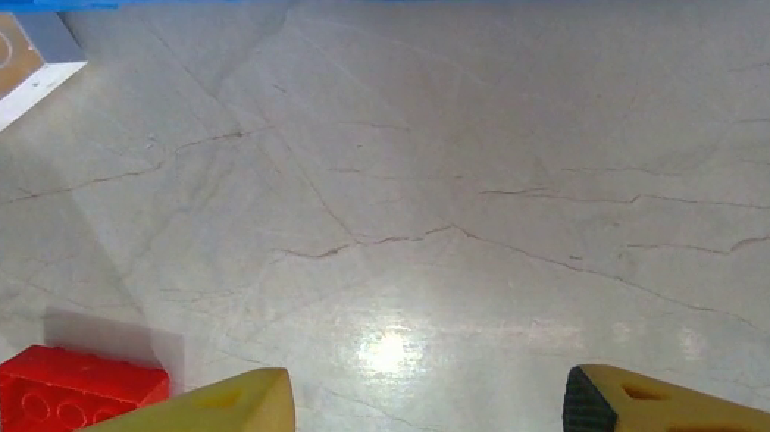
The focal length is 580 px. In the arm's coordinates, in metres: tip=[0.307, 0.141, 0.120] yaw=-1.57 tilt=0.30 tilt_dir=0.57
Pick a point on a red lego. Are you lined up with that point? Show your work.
Red lego: pixel (53, 391)
Going straight down, the gripper lands at: (480, 218)
Error right in the picture ≈ -0.166 m
Error up in the picture ≈ -0.071 m
Picture right, in the arm's axes = (cos(yaw), sin(yaw)) = (cos(-1.57), sin(-1.57)) = (0.001, -1.000)
Picture up, in the arm's axes = (-sin(yaw), cos(yaw)) = (1.000, 0.001)
Move = error right · picture right + error up · picture up = -0.166 · (0.001, -1.000) + (-0.071) · (1.000, 0.001) = (-0.071, 0.166) m
Target = tip + move = (0.307, 0.141) + (-0.071, 0.166) = (0.236, 0.307) m
Distance to move = √((-0.071)² + 0.166²) = 0.181 m
Lined up (within 0.02 m)? 0.181 ≥ 0.02, so no
